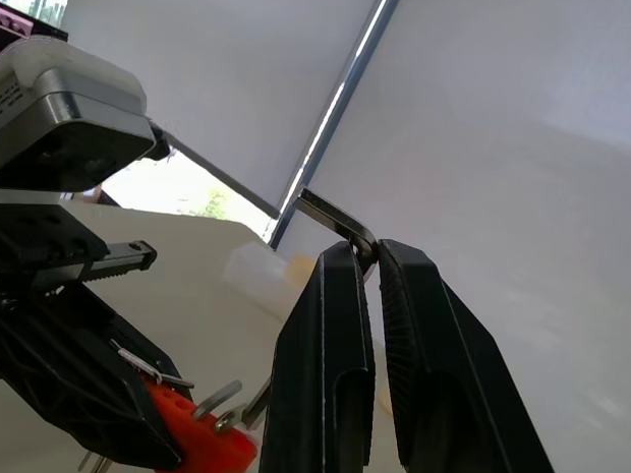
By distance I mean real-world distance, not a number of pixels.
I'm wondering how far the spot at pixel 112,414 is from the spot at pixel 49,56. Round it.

4 inches

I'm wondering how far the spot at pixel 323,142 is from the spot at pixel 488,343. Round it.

37 inches

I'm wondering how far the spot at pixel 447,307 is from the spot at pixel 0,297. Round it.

5 inches

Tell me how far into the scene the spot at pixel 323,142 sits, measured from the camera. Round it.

39 inches

